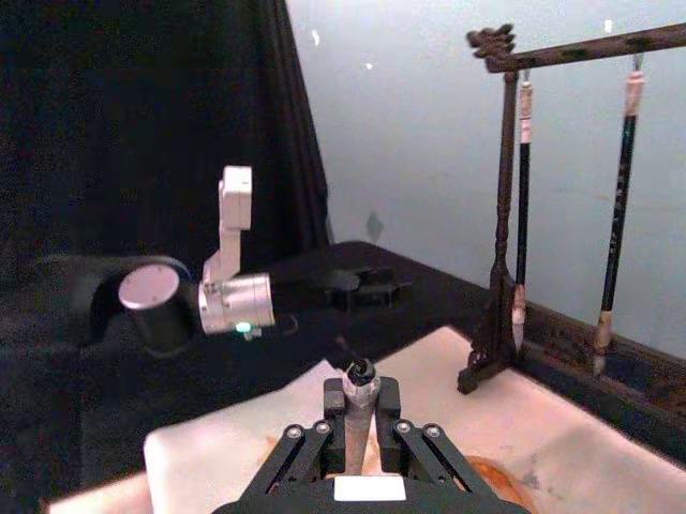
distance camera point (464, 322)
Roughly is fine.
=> 61cm
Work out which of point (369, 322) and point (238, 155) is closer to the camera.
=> Point (369, 322)
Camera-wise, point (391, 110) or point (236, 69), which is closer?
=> Point (391, 110)
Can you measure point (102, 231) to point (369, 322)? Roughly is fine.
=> 56cm
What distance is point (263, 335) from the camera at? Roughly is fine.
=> 65cm
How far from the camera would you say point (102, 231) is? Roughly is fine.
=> 82cm
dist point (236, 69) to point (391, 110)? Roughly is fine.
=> 39cm
